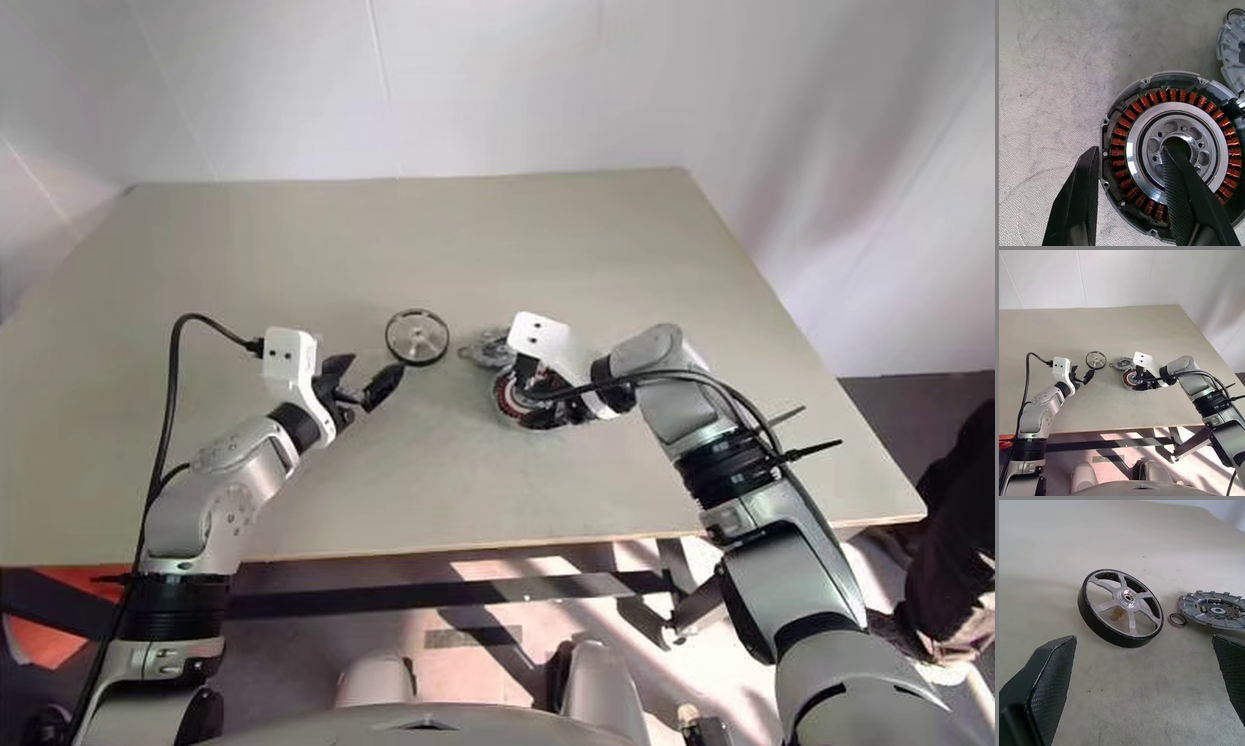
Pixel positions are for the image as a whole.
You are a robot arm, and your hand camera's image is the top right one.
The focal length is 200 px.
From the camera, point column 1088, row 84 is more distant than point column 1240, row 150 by 4 centimetres.
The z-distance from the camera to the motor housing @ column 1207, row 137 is 11 centimetres.
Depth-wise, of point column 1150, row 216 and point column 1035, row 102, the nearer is point column 1150, row 216.
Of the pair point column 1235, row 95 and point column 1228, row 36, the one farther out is point column 1228, row 36.
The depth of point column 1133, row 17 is 17 centimetres.
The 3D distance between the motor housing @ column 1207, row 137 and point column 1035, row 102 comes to 12 centimetres.
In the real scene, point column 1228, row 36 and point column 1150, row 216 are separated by 14 centimetres, point to point.
